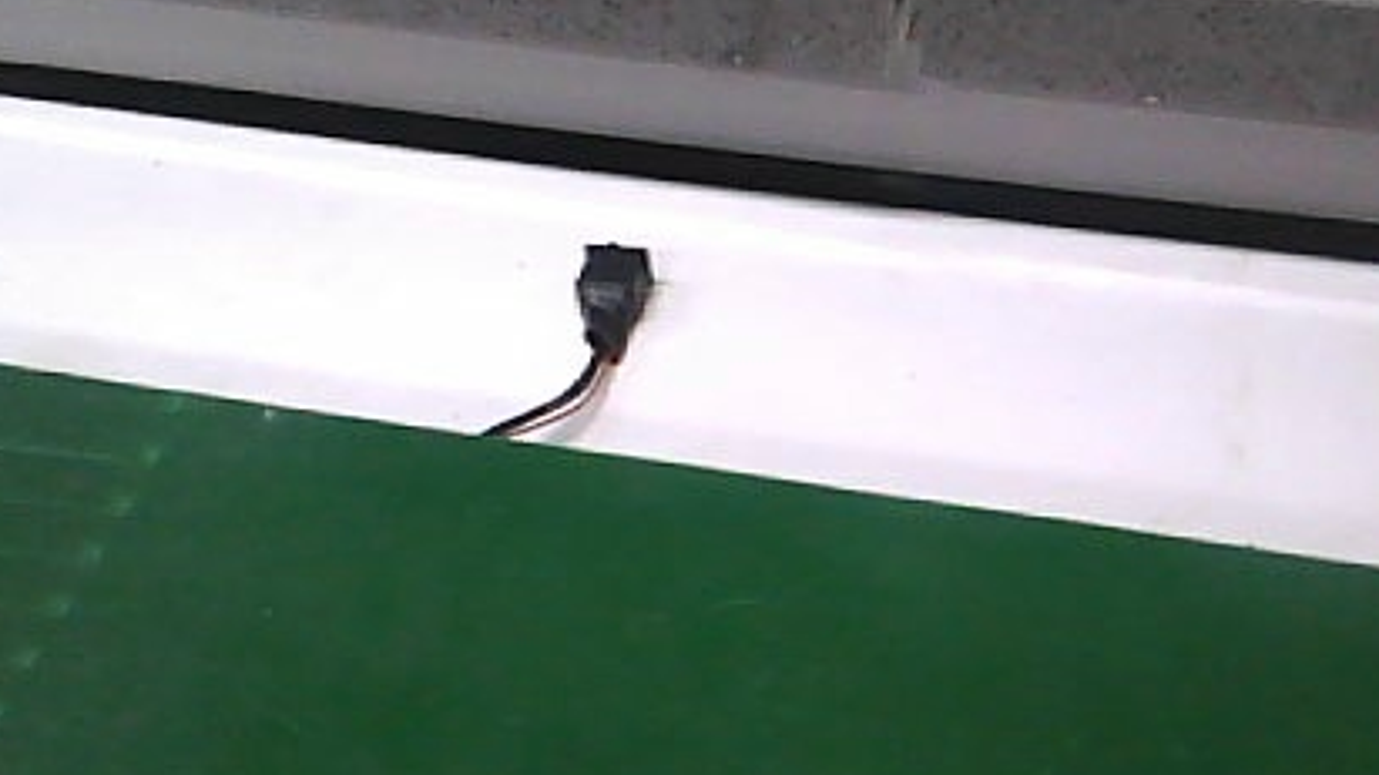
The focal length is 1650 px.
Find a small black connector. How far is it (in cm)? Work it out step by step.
Position in the image: (619, 273)
Opposite edges: (596, 350), (625, 246)
Size in the image = √((625 - 596)² + (350 - 246)²) = 108 px
Physical size ≈ 3.4 cm
Distance = focal length · physical size / size in the image = 1650 · 3.4 / 108 = 51.9 cm
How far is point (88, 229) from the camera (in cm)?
56.9
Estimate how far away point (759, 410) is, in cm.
48.7
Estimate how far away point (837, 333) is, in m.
0.51
